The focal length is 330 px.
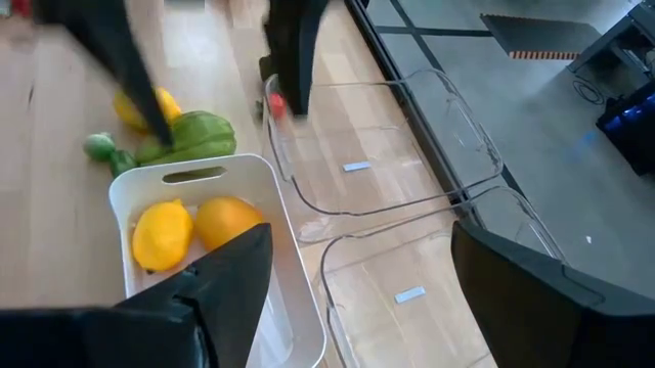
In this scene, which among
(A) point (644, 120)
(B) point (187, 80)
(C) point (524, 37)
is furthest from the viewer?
(C) point (524, 37)

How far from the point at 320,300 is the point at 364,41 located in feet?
1.532

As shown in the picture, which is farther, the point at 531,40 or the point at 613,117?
the point at 531,40

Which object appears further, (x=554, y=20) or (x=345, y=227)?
(x=554, y=20)

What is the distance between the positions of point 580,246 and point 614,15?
2.886 meters

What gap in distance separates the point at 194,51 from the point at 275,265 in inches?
13.11

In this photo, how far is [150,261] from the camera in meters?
0.288

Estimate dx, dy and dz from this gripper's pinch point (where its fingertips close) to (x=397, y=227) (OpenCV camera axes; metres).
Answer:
(0.080, 0.036, 0.316)

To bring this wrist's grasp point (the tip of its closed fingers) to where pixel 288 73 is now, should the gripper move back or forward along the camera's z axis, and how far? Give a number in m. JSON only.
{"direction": "forward", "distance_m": 0.099}

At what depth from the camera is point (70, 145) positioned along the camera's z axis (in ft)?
1.155

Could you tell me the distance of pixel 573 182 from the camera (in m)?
2.015

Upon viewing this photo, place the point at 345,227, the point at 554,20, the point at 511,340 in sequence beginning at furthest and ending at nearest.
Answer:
the point at 554,20 > the point at 345,227 > the point at 511,340

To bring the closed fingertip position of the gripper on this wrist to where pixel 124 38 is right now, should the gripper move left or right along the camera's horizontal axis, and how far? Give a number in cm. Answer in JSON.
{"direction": "left", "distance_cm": 9.5}

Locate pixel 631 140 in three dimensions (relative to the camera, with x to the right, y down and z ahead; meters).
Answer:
(2.097, -0.308, 2.256)

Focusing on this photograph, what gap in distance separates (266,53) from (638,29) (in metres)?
3.097

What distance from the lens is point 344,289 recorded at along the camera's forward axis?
1.193 ft

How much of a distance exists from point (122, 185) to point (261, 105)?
0.226 m

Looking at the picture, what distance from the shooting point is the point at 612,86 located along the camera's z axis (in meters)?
2.713

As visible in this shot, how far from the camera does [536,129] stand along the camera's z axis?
2178 mm

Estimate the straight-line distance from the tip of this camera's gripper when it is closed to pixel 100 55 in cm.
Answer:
14.3

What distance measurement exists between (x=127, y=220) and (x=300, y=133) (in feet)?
0.776

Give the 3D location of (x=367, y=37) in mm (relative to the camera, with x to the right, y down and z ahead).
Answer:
(75, -271, 605)

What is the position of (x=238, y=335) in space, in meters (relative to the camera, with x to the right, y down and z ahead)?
(-0.021, 0.036, 0.079)

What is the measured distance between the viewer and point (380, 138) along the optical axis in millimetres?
495

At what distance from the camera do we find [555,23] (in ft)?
10.291

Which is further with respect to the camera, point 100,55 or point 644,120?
point 644,120

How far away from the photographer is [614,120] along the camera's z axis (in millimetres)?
2322
